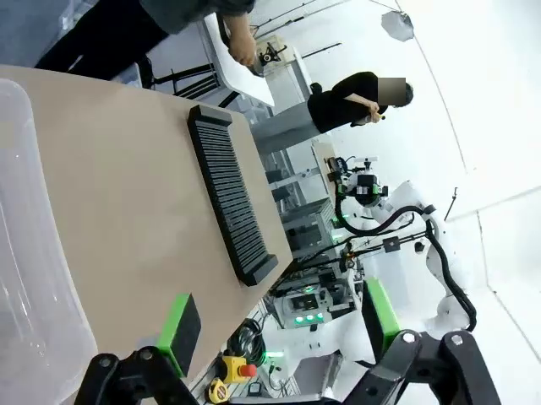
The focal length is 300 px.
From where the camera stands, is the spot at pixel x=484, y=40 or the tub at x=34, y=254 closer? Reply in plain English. In the depth comparison of the spot at pixel x=484, y=40 and the tub at x=34, y=254, the closer one is the tub at x=34, y=254.
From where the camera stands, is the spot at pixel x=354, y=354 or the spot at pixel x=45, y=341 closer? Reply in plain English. In the depth comparison of the spot at pixel x=354, y=354 and the spot at pixel x=45, y=341, the closer one is the spot at pixel x=45, y=341.
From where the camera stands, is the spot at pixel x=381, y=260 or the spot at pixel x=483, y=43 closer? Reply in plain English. In the depth comparison of the spot at pixel x=381, y=260 and the spot at pixel x=483, y=43, the closer one is the spot at pixel x=381, y=260.
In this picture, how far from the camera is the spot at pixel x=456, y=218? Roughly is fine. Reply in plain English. The camera is separated from the spot at pixel x=456, y=218 by 4.0 metres.
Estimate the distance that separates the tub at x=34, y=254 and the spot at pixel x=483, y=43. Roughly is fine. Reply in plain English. From the tub at x=34, y=254 to the spot at pixel x=483, y=43 it is 5.1 metres.
